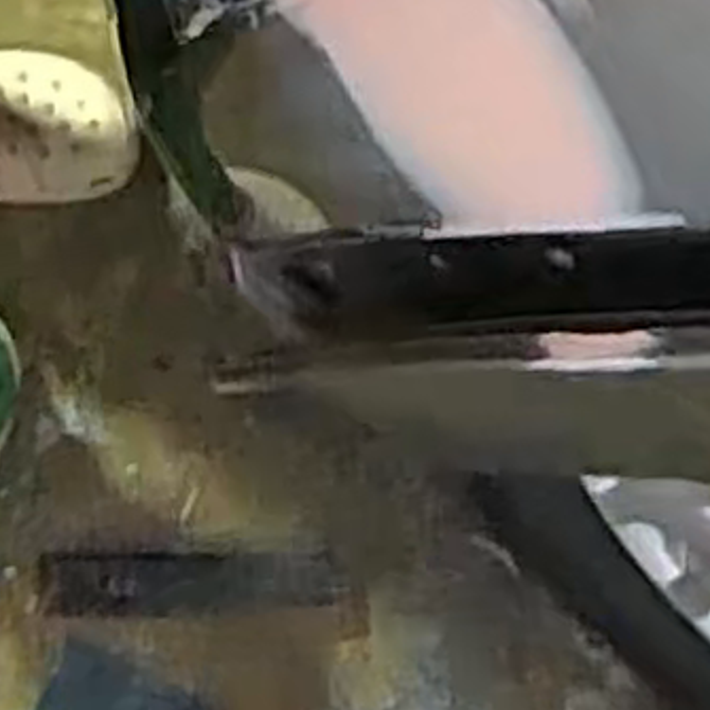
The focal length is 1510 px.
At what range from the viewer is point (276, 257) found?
69.4 cm

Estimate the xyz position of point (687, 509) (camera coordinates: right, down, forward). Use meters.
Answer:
(0.221, 0.105, 1.030)

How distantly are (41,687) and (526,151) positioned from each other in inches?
31.03

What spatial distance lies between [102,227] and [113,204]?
0.068 feet

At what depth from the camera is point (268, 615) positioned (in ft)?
3.918

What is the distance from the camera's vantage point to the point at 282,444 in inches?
47.98

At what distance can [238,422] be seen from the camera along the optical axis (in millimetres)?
1211

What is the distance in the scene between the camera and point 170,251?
1214mm

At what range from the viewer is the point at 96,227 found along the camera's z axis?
3.940 feet

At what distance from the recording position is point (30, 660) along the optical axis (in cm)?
114.1

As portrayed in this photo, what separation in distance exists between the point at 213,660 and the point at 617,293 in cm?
71.9

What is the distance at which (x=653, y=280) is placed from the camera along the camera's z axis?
531 mm

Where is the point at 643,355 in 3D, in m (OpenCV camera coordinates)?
(0.086, 0.001, 0.467)

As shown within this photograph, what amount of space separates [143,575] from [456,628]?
0.260m

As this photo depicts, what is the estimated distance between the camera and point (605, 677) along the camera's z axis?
125.0cm

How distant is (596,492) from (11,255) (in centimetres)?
48.1

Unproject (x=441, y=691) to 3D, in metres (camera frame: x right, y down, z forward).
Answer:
(0.071, 0.273, 1.216)
